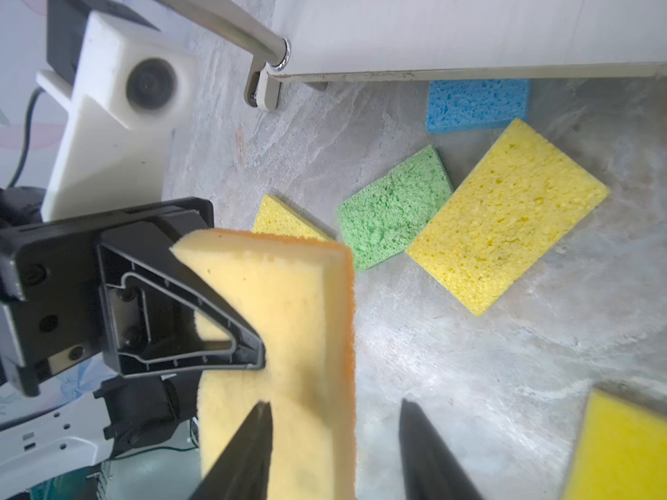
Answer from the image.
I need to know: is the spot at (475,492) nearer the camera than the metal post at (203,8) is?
yes

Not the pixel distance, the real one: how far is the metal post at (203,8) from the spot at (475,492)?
Straight line: 31.7 centimeters.

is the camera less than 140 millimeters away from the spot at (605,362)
no

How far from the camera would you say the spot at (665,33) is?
14.9 centimeters, roughly.

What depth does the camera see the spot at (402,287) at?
30.5 centimeters from the camera.

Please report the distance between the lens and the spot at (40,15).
Approximately 43.6 centimeters.

